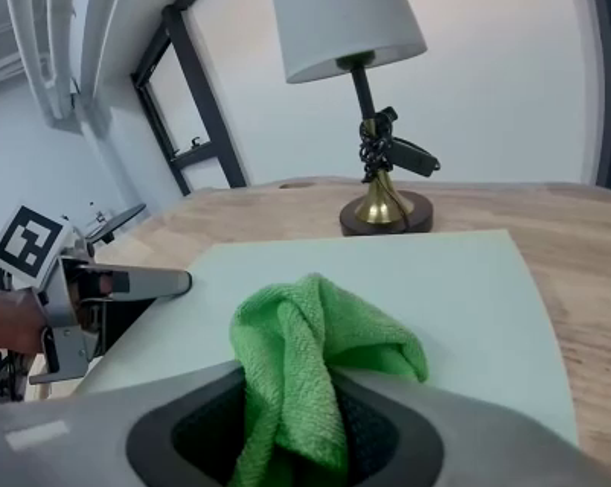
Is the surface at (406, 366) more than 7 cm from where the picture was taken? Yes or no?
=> Yes
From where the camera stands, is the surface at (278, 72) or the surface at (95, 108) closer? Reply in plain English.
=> In this photo, of the surface at (278, 72) and the surface at (95, 108), the one closer to the camera is the surface at (278, 72).
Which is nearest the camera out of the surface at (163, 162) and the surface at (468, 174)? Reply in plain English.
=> Weighing the surface at (163, 162) against the surface at (468, 174) for camera distance, the nearer is the surface at (468, 174).
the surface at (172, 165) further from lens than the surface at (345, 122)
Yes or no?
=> Yes
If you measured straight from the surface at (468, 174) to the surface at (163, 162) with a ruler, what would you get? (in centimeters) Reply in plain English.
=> In the real scene, the surface at (468, 174) and the surface at (163, 162) are separated by 217.1 cm, point to point.
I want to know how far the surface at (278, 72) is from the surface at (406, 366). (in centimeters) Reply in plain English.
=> As the crow flies, the surface at (278, 72) to the surface at (406, 366) is 107.3 cm.
